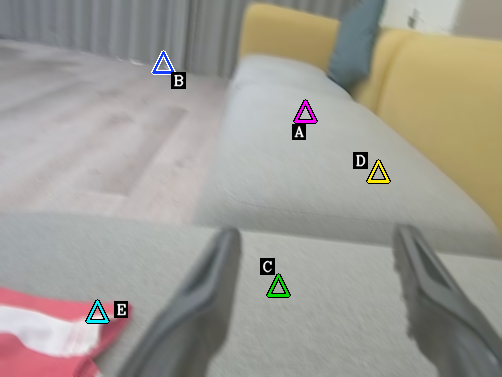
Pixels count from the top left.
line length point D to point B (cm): 327.8
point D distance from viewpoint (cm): 74.4
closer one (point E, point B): point E
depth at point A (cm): 114.1
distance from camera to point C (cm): 36.1
